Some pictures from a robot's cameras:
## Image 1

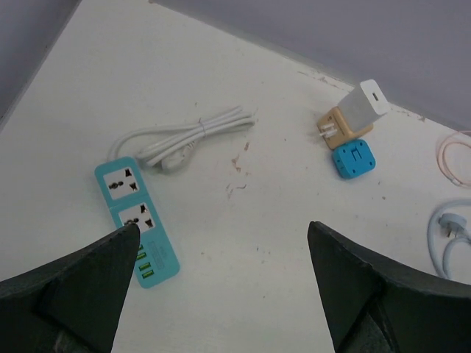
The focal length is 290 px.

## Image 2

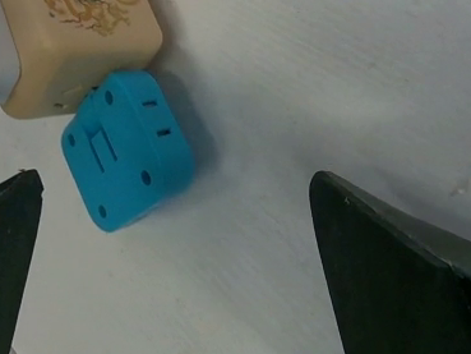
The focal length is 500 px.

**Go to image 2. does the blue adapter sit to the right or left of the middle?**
left

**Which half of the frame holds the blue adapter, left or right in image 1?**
right

